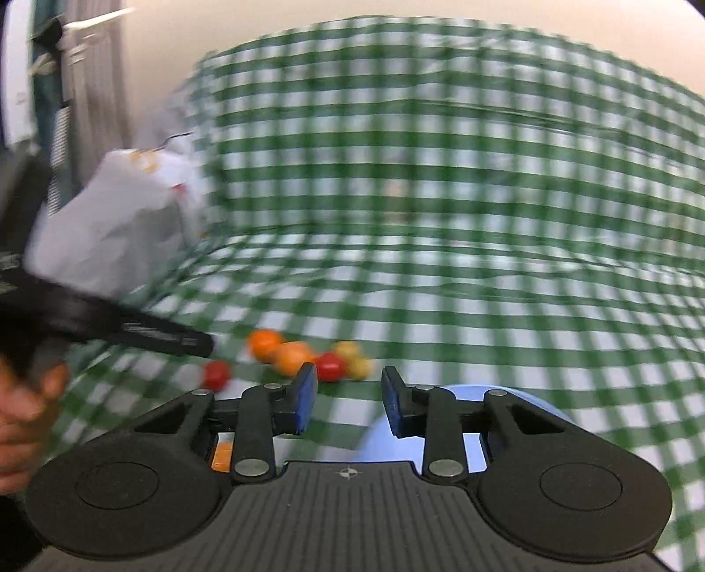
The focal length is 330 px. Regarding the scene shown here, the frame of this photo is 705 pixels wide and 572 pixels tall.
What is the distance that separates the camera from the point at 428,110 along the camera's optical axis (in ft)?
1.594

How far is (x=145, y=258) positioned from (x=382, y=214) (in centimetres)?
41.0

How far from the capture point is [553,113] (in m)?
0.440

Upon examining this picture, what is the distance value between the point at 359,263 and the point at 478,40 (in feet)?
1.533

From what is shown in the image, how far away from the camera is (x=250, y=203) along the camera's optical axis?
60.5 cm

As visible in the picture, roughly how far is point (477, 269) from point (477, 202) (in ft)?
0.465

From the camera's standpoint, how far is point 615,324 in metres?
0.348

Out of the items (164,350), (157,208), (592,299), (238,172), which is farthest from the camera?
(238,172)

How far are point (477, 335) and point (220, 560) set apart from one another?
1.215ft

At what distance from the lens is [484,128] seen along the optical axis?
19.07 inches

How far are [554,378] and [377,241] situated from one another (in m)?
0.365

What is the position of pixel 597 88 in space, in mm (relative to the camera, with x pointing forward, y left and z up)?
(393, -465, 388)

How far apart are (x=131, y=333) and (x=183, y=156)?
572mm

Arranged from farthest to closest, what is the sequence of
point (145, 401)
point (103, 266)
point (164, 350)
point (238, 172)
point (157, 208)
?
point (238, 172)
point (157, 208)
point (103, 266)
point (145, 401)
point (164, 350)

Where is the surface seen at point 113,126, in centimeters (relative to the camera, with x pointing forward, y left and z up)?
(71.4, 72.0, 51.1)

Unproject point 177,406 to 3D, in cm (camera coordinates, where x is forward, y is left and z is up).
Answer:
(7.9, 4.8, -3.1)

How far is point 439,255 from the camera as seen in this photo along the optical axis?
511mm

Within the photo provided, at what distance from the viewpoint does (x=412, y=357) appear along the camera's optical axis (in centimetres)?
34.6

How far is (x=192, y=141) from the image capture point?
552 mm

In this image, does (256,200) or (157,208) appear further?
(256,200)

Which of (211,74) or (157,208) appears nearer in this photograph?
(157,208)

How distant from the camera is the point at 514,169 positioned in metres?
0.497

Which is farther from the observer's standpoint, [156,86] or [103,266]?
[156,86]
